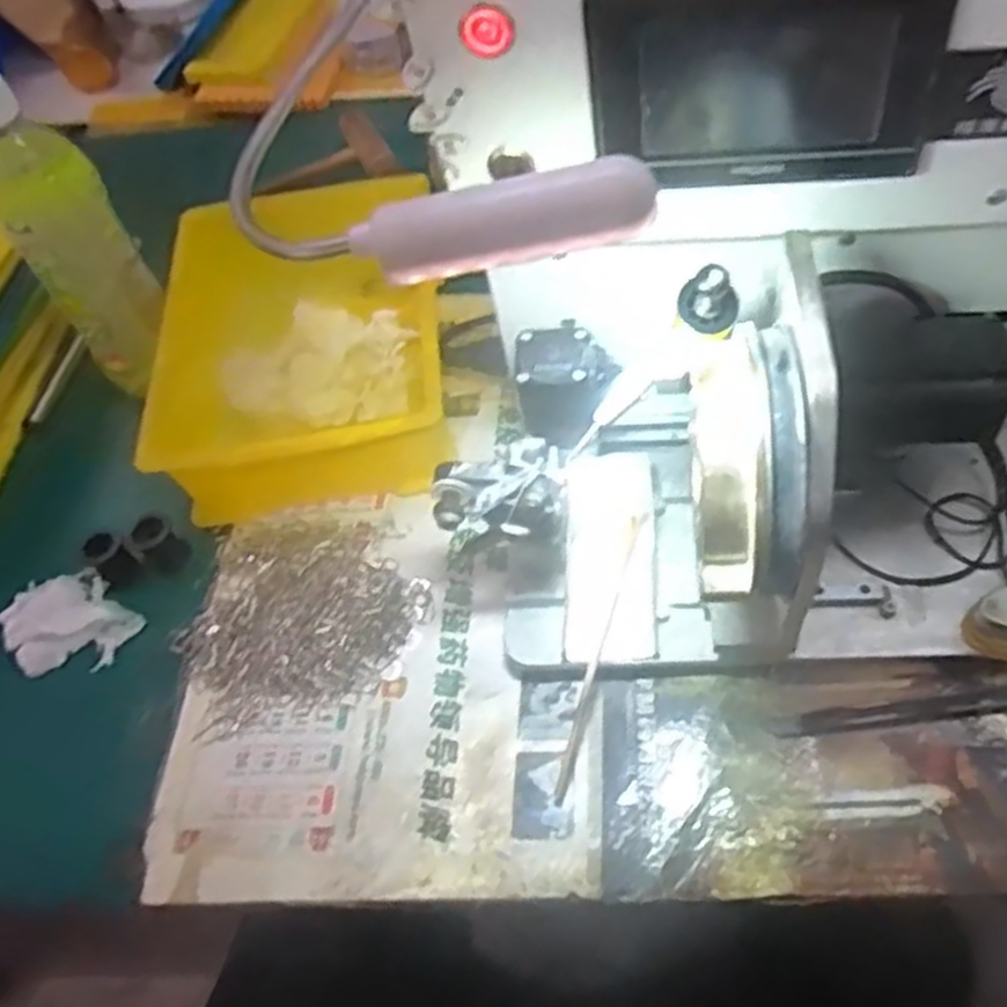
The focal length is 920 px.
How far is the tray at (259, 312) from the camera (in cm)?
62.9
